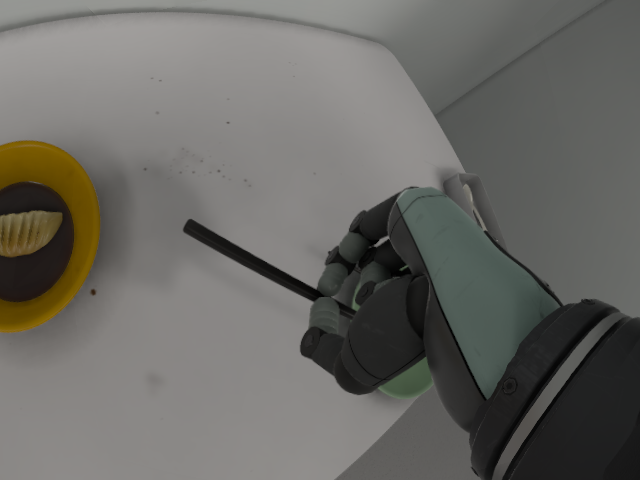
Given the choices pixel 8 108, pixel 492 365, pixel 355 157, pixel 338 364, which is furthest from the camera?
pixel 355 157

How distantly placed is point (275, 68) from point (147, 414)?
432 millimetres

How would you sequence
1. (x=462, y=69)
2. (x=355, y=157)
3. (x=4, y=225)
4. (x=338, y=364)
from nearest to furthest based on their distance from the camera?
(x=338, y=364) → (x=4, y=225) → (x=355, y=157) → (x=462, y=69)

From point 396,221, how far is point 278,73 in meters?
0.36

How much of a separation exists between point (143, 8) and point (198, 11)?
86mm

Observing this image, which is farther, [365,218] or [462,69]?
[462,69]

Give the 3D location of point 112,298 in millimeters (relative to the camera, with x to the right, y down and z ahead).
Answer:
(-161, 45, 207)

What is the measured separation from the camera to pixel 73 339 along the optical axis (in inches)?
7.02

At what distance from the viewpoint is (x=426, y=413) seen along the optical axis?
132.4 centimetres

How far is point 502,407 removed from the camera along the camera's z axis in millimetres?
53

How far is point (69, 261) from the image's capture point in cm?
17.8

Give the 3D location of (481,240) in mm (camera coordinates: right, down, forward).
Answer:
(53, 0, 95)

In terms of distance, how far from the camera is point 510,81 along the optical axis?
106.4 centimetres

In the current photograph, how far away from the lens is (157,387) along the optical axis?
0.20 metres

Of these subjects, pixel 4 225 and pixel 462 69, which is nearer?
pixel 4 225

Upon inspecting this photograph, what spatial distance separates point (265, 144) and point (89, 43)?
0.838 ft

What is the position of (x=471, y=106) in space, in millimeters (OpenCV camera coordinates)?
(688, -606, 1239)

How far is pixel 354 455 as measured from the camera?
0.893 feet

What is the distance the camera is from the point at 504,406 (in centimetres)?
5.3

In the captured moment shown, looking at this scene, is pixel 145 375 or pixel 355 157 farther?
pixel 355 157

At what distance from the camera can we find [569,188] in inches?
40.21

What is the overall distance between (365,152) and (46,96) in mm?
409

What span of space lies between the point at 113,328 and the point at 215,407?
0.10 metres
